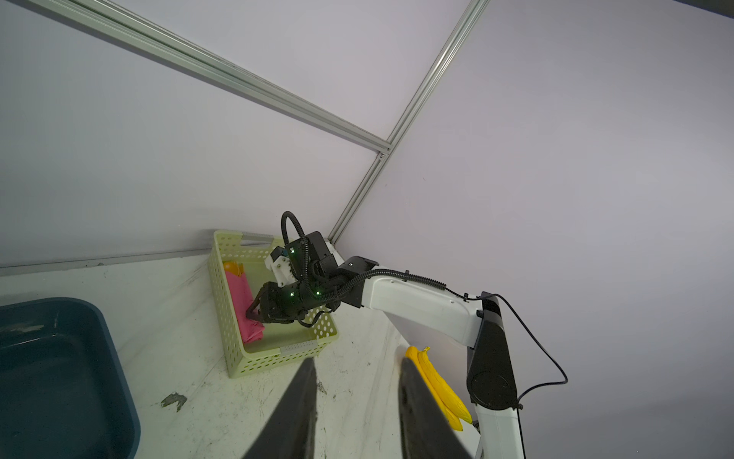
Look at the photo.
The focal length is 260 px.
<question>depth from camera for point (182, 423)
A. 375 mm
B. 179 mm</question>
<answer>A. 375 mm</answer>
<question>Depth-wise, point (166, 323) or point (341, 87): which comes first?
A. point (341, 87)
B. point (166, 323)</question>
<answer>B. point (166, 323)</answer>
<question>How distant is point (182, 423) from point (96, 354)?
A. 294 mm
B. 149 mm</question>
<answer>B. 149 mm</answer>
<question>Camera distance of point (95, 64)?
A. 334 mm
B. 190 mm
C. 108 mm</question>
<answer>A. 334 mm</answer>
<question>Order point (546, 337) and point (189, 60) by distance to the camera: which is closest?
A. point (189, 60)
B. point (546, 337)</question>
<answer>A. point (189, 60)</answer>
